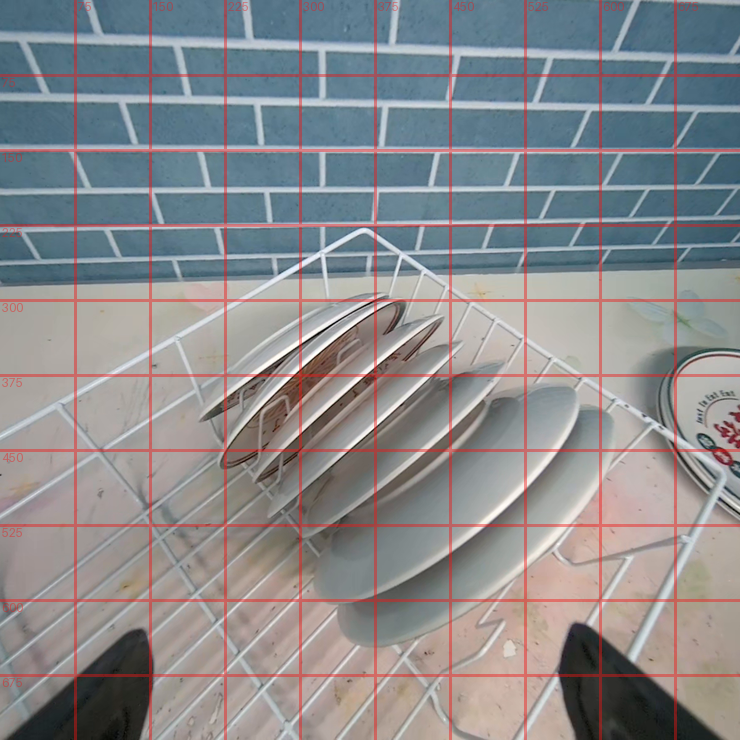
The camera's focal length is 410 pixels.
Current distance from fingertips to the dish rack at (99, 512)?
330 mm.
